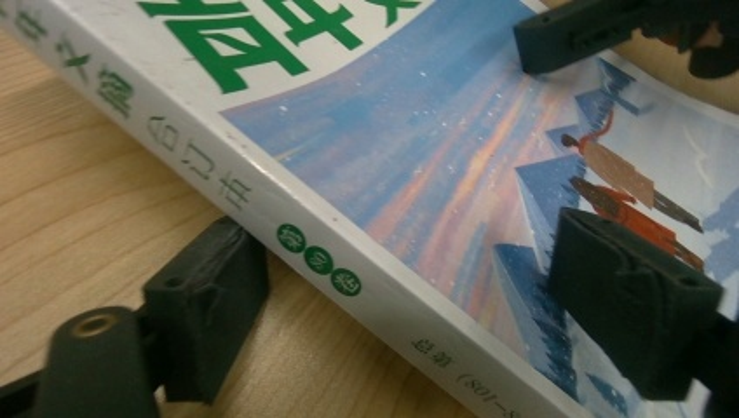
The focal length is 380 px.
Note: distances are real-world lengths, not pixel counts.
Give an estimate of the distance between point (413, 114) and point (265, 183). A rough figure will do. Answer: Roughly 0.06 meters.
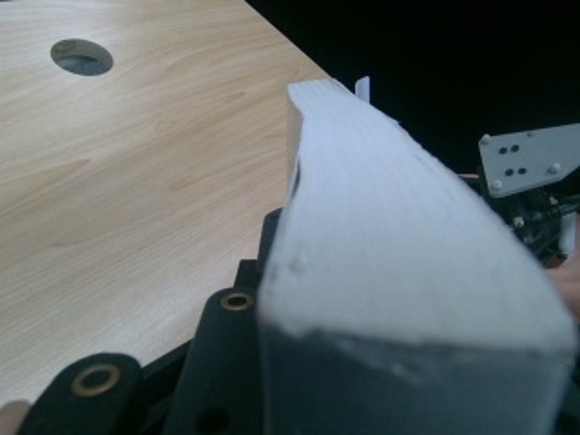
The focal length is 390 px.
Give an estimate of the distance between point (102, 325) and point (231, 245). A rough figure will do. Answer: Roughly 0.10 meters.
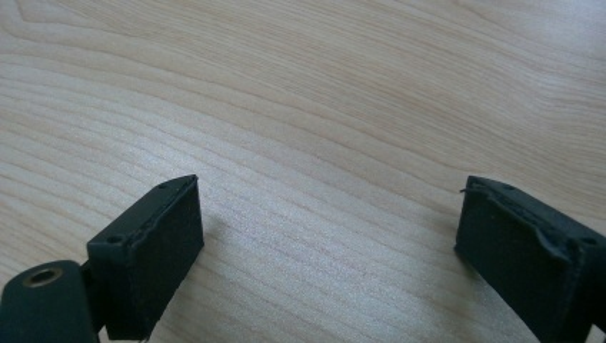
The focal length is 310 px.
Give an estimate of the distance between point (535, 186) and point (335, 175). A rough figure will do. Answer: Roughly 0.07 meters.
